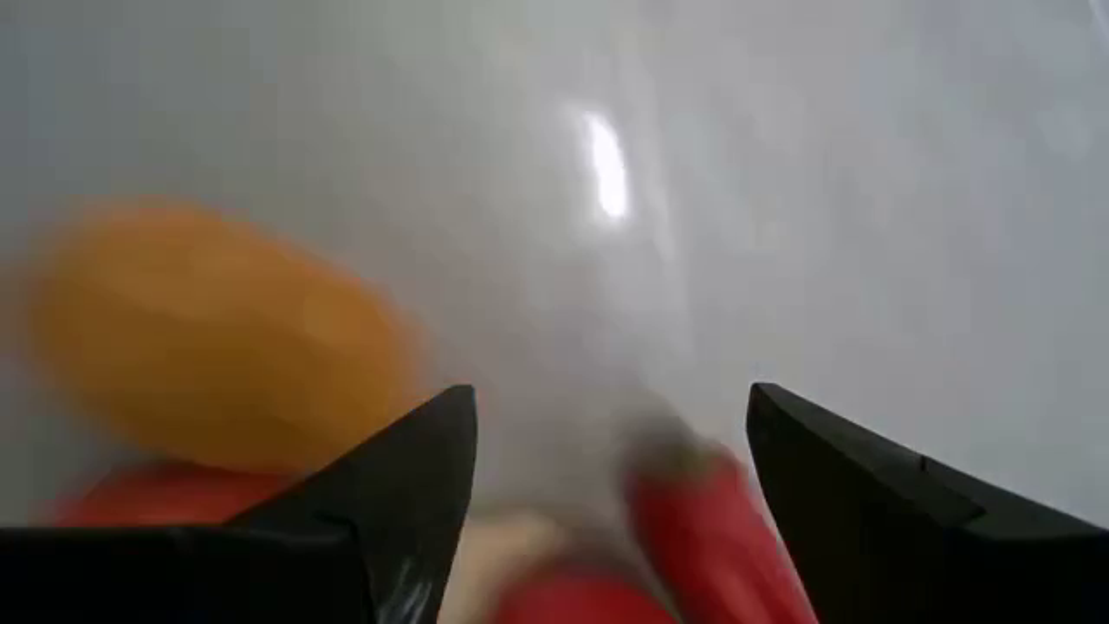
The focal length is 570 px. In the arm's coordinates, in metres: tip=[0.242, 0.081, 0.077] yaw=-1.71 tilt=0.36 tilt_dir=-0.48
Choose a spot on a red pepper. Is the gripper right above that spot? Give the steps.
Red pepper: pixel (711, 545)
Spot straight below the gripper: (563, 367)
Gap right in the picture ≈ 0.044 m
Gap up in the picture ≈ -0.054 m
Picture right, in the arm's axes = (cos(yaw), sin(yaw)) = (cos(-1.71), sin(-1.71)) = (-0.139, -0.990)
Picture up, in the arm's axes = (-sin(yaw), cos(yaw)) = (0.990, -0.139)
Move = gap right × picture right + gap up × picture up = 0.044 × (-0.139, -0.990) + (-0.054) × (0.990, -0.139) = (-0.060, -0.036) m
Goal = tip + move = (0.242, 0.081) + (-0.060, -0.036) = (0.182, 0.045) m
Length of the move = √((-0.060)² + (-0.036)²) = 0.070 m
Lined up (within 0.02 m)? 0.070 ≥ 0.02, so no
